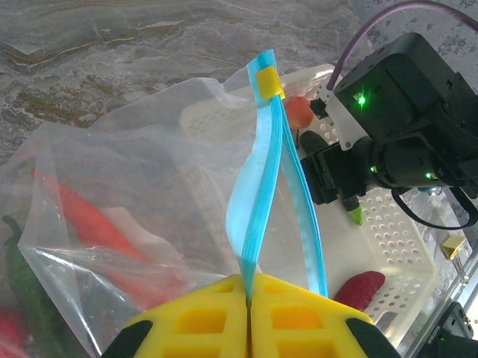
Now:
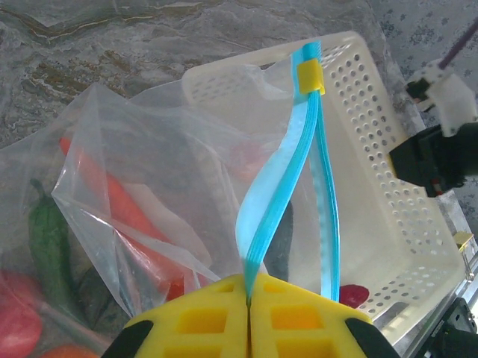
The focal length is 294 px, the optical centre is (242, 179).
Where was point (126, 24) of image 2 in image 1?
[108, 47]
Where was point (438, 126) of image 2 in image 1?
moved
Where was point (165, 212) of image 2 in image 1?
[152, 236]
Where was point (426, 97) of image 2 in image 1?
moved
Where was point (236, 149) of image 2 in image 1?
[222, 167]
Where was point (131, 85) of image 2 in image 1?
[113, 108]
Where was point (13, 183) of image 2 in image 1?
out of view
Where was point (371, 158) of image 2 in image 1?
hidden
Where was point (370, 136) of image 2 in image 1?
hidden
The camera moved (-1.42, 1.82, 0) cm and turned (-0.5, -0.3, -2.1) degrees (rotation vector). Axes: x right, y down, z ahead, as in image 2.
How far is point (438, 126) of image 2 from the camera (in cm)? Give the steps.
Match in image 1: it moved, so can't triangulate
Estimated depth: about 30.9 cm
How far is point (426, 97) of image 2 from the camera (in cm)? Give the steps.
Match in image 1: it moved, so can't triangulate
Estimated depth: about 30.3 cm
